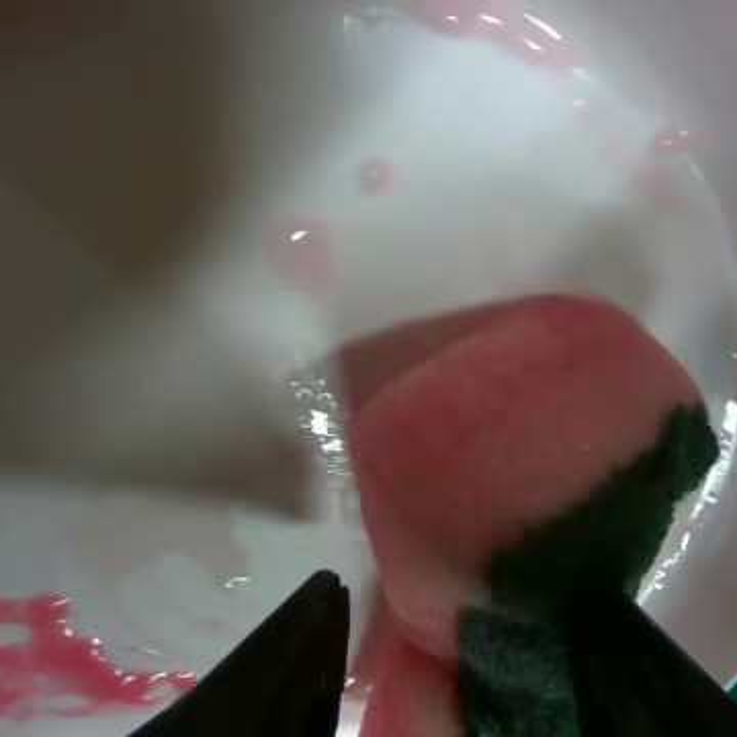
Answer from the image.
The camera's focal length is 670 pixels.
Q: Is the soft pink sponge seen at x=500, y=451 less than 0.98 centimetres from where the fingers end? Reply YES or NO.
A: NO.
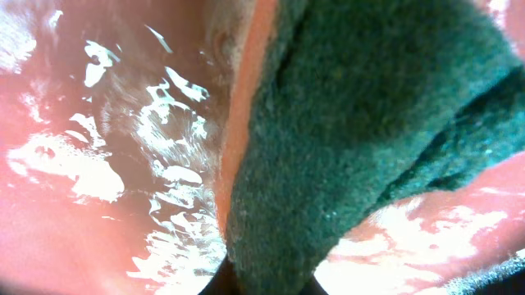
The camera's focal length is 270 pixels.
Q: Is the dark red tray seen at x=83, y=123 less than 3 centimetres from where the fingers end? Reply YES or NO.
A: NO.
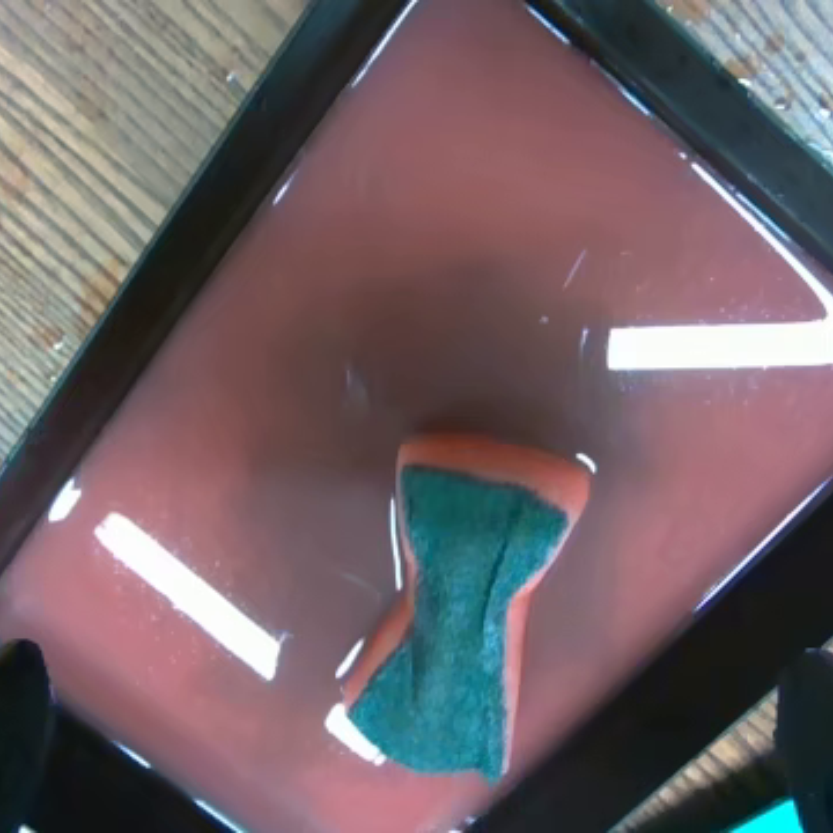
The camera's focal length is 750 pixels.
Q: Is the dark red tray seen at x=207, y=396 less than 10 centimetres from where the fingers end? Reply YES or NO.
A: NO.
